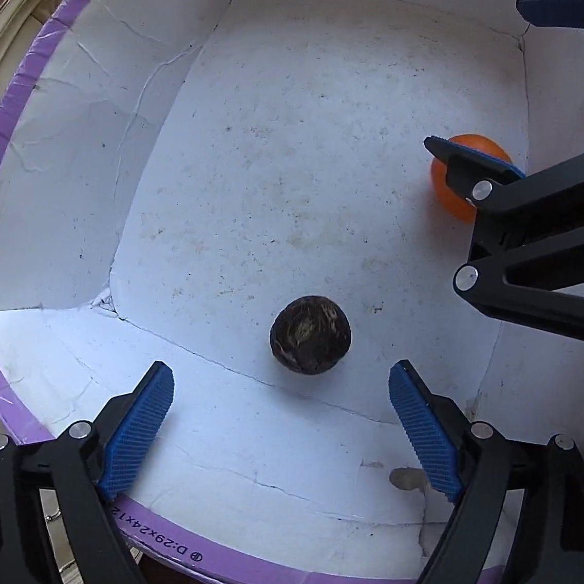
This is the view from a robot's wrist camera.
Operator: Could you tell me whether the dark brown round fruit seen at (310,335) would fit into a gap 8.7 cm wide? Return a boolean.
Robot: true
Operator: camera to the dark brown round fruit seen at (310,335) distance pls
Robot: 13.6 cm
